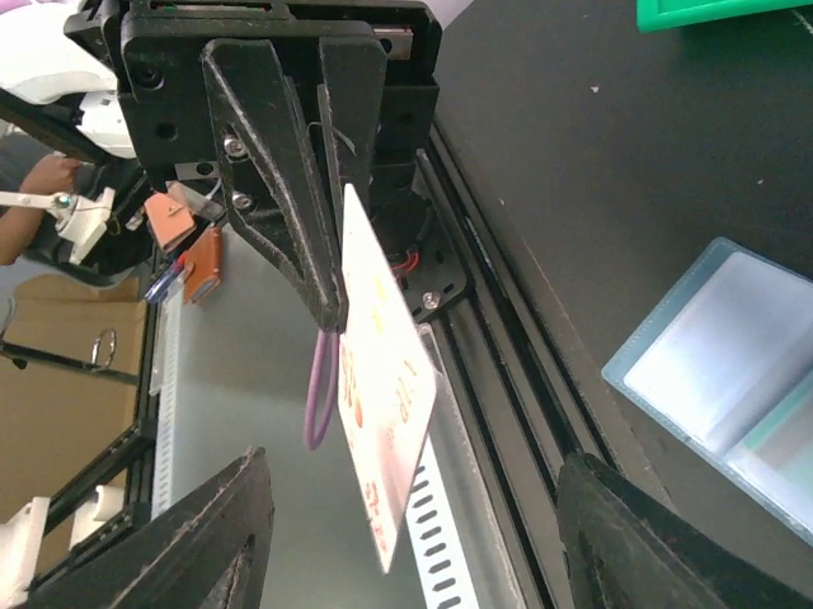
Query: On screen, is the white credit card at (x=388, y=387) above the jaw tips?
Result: yes
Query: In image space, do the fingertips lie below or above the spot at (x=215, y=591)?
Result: above
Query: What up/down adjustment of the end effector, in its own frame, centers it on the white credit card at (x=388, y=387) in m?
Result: 0.015 metres up
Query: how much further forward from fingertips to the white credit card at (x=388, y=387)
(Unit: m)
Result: 0.009 metres
